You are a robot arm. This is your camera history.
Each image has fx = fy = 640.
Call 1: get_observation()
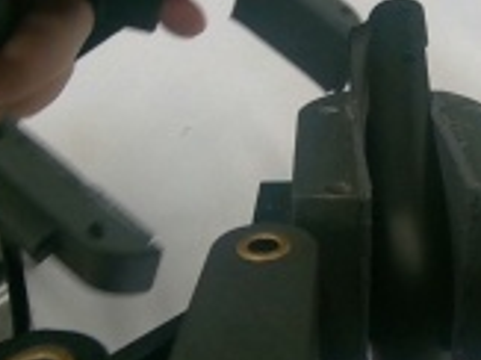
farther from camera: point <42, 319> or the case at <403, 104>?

That would be point <42, 319>.

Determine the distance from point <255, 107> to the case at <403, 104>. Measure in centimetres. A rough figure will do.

Roughly 31 centimeters.

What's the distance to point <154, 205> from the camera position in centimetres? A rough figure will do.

40 centimeters, roughly.

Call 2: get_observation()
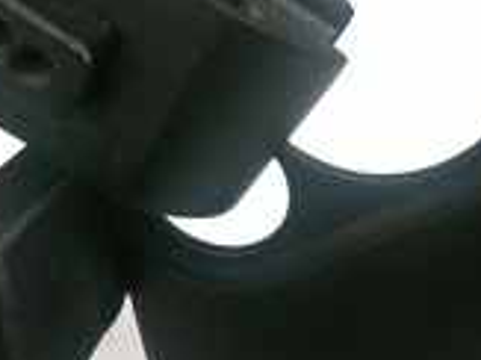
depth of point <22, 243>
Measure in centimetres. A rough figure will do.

Approximately 7 centimeters.

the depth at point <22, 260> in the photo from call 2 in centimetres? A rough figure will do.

Depth: 7 centimeters.

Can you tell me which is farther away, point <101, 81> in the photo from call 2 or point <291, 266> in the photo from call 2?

Point <291, 266> in the photo from call 2 lies farther out.

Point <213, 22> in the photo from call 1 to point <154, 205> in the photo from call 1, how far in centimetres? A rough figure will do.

That's roughly 15 centimeters.

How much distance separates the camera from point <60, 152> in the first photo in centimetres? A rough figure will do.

Maybe 48 centimeters.

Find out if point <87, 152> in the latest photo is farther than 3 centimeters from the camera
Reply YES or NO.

YES

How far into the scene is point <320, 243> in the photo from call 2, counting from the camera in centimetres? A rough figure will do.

The camera is 8 centimeters from point <320, 243> in the photo from call 2.

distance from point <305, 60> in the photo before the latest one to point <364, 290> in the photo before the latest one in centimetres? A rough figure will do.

Roughly 11 centimeters in a straight line.

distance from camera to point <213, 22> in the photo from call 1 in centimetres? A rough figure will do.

I'd estimate 47 centimeters.

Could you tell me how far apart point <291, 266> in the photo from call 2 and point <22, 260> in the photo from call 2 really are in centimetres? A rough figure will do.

The distance is about 3 centimeters.

